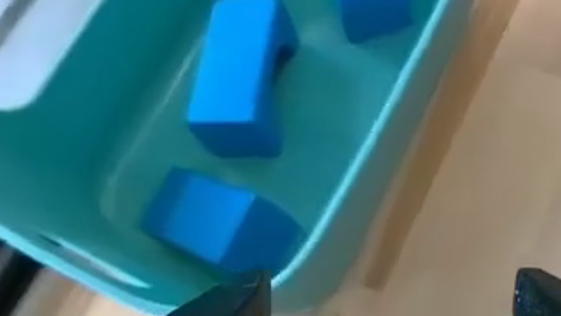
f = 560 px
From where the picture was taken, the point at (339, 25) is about 25.7 cm away.
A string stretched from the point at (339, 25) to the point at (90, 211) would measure 13.5 cm.
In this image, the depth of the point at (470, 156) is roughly 21.5 cm.
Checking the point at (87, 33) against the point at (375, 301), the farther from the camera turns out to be the point at (87, 33).
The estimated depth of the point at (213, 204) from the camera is 21.7 cm.
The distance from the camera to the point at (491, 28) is 23.7 cm.
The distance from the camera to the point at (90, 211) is 24.4 cm.
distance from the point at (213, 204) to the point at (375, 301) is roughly 7.1 cm
